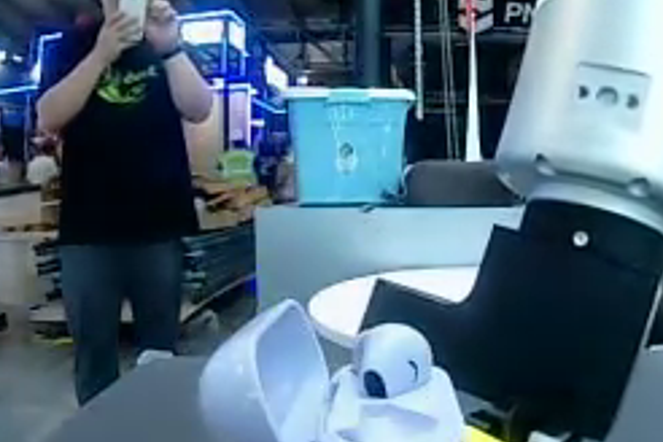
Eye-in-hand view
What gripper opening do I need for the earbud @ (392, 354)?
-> 0.014 metres
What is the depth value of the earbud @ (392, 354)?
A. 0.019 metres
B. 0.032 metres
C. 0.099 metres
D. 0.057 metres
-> C
